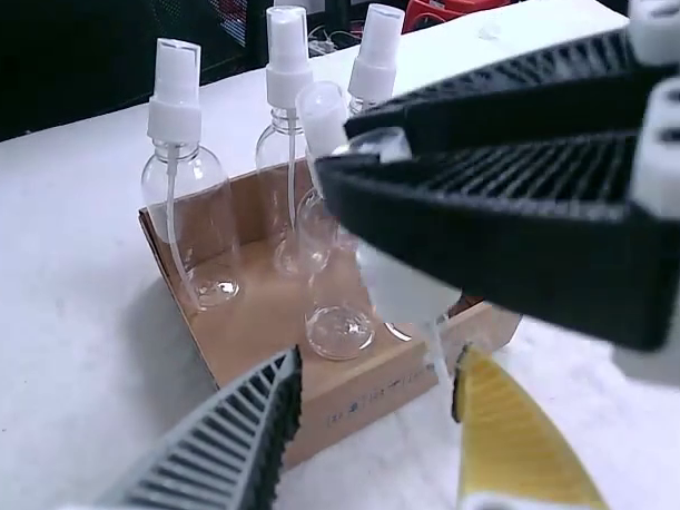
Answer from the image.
**How much further from the lens than the point at column 670, row 319 is the point at column 87, row 448 in inches? Use a full sentence.**
The extra depth of the point at column 87, row 448 over the point at column 670, row 319 is 8 inches.

**i need the depth for the point at column 360, row 326
Measure in inches. Use a full sentence.**
The point at column 360, row 326 sits 11 inches from the camera.

**From this vantage point, how far off is the point at column 529, row 20 in inches? Use a full sentence.**
Measured from the camera, the point at column 529, row 20 is 25 inches away.

**How far into the scene is the point at column 177, row 74, counting from the camera in inches? Use a full sentence.**
The distance from the camera to the point at column 177, row 74 is 9 inches.

**Does the camera see the point at column 9, row 413 at a greater distance than the point at column 302, row 231? Return a boolean.**
True

